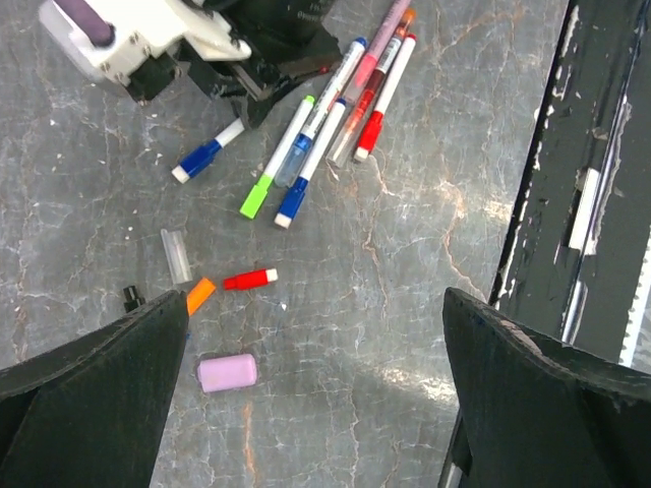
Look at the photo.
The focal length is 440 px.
I'm wondering how far the surface at (499, 273) is from the surface at (329, 285). (in cm) Round it.
Answer:
14 centimetres
Find the distance between the surface at (499, 273) and the camera. (in cm) Round it.
Answer:
36 centimetres
I need to know if the surface at (248, 33) is closer than 40 centimetres to the camera. Yes or no?
Answer:
yes
What's the camera depth reading for the surface at (329, 285) in cm? Round it.
Answer:
35 centimetres
Can you tell how far the surface at (587, 236) is from the camera in cm? Round it.
Answer:
37 centimetres
What's the depth of the surface at (458, 232) in this frame in cm? Round it.
Answer:
36 centimetres
Depth reading at the surface at (124, 239) in cm? Round it.
Answer:
33 centimetres
Straight-line distance, the surface at (124, 239) to the surface at (458, 232) in cm? Round it.
Answer:
26 centimetres
